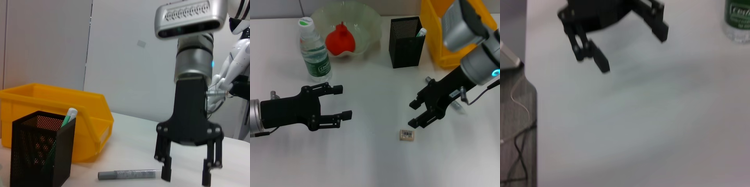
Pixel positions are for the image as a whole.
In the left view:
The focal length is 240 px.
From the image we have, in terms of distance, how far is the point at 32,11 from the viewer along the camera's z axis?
0.574 meters

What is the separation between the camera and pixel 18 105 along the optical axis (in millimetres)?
474

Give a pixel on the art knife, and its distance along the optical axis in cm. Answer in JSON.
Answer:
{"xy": [129, 174], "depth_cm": 45.2}

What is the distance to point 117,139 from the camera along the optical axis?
0.641 meters

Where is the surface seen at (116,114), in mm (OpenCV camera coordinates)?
(-20, 74, 864)

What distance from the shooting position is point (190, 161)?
1.854ft

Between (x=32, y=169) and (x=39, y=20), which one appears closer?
(x=32, y=169)

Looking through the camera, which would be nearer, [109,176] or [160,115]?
[109,176]

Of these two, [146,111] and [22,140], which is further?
[146,111]

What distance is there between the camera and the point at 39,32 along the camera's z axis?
0.611 m

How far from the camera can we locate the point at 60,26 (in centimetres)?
69.5

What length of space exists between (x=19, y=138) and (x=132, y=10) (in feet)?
2.063

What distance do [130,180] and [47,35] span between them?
43.6 cm

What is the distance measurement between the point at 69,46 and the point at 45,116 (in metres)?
0.395

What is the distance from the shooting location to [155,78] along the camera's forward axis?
0.861 m

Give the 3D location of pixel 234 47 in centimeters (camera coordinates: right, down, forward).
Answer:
(91.3, -37.9, 195.4)

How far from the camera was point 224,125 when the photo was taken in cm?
240.2

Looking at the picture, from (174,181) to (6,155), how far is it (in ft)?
1.104
